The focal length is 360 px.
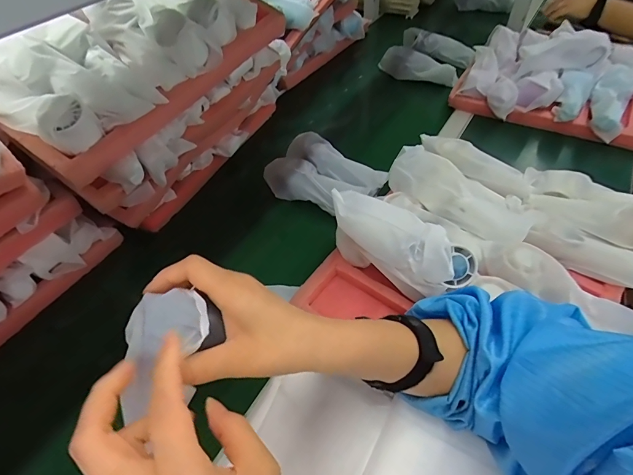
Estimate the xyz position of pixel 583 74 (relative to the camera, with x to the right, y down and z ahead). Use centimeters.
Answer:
(56.1, -34.2, 74.9)

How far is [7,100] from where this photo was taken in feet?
1.431

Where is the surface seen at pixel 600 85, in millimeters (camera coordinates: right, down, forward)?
(583, -313, 732)

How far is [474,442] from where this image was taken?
0.339 metres

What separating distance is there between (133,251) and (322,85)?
68.6 cm

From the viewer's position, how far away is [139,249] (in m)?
0.623

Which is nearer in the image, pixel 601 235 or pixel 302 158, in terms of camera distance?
pixel 601 235

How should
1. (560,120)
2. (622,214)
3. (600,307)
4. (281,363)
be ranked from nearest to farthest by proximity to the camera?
(281,363) < (600,307) < (622,214) < (560,120)

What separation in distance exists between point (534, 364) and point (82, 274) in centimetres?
59.3

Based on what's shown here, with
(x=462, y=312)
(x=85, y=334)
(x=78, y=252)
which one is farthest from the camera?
(x=85, y=334)

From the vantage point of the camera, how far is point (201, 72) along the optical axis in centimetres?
52.0

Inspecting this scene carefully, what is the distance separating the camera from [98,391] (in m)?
0.198

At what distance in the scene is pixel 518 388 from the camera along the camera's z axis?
0.271 m

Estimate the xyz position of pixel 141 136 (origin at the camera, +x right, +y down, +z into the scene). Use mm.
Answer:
(-247, -142, 503)

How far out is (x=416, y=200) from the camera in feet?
1.672

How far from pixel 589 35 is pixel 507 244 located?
0.608 metres

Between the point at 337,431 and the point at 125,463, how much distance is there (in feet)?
0.759

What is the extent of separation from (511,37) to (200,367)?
3.117ft

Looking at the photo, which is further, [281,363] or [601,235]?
[601,235]

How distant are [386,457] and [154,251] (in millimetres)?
501

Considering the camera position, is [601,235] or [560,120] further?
[560,120]

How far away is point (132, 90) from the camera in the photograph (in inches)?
18.34

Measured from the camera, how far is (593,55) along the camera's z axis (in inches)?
29.96
